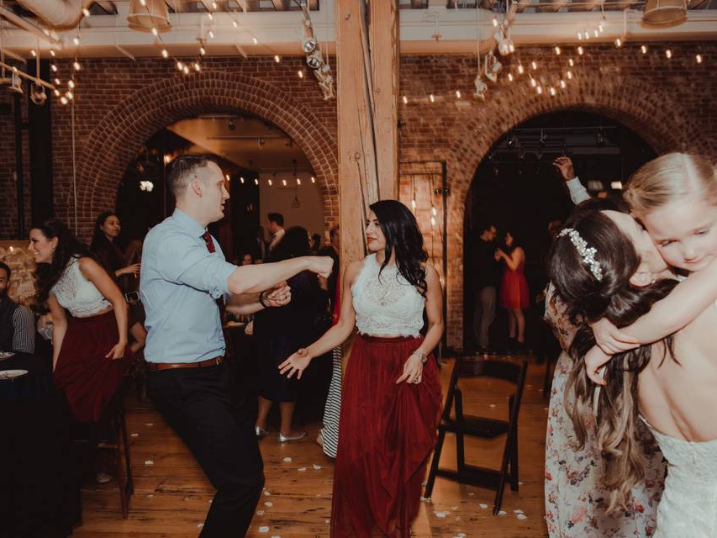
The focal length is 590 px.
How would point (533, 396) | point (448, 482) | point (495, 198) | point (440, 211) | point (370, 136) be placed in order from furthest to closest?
point (495, 198) > point (440, 211) > point (533, 396) > point (448, 482) > point (370, 136)

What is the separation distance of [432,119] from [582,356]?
674 centimetres

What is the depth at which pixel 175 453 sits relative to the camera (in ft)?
14.6

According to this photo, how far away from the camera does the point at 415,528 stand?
3256mm

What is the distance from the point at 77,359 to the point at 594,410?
125 inches

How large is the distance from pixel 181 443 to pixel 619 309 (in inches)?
164

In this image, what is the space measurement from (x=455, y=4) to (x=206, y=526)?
6.42 meters

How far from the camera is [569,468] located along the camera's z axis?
2.57m

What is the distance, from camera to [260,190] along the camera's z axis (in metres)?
16.3

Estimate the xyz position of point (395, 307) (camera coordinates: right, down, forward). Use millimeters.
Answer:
(187, 193, 2959)

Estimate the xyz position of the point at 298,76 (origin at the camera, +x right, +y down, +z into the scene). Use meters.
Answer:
(-0.79, -2.53, 7.75)

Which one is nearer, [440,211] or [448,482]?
[448,482]

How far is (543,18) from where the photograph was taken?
7051 millimetres

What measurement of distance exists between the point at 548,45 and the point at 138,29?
500cm

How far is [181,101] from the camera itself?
25.7ft

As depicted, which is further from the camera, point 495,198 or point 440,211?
point 495,198

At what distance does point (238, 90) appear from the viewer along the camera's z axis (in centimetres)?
780

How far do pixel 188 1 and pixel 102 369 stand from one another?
477 cm

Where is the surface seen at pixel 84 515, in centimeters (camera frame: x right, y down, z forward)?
(-159, 143, 342)

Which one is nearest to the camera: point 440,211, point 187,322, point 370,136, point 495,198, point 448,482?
point 187,322

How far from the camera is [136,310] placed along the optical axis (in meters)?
5.85

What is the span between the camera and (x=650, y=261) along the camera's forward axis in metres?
1.31

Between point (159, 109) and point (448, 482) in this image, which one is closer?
point (448, 482)
